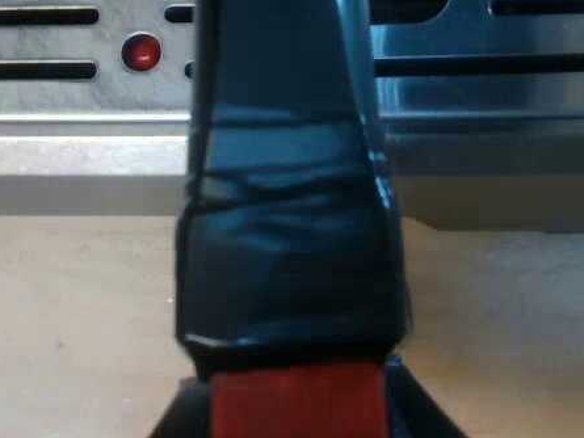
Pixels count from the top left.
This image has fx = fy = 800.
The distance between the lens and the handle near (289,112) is 10cm.
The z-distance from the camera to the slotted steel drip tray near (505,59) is 21cm.
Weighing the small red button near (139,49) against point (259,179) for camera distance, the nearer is point (259,179).
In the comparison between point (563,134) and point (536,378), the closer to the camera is point (563,134).
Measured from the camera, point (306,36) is 10cm away.
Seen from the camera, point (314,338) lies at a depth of 9cm.
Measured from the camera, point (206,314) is 9cm away.
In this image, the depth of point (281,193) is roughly 9cm.
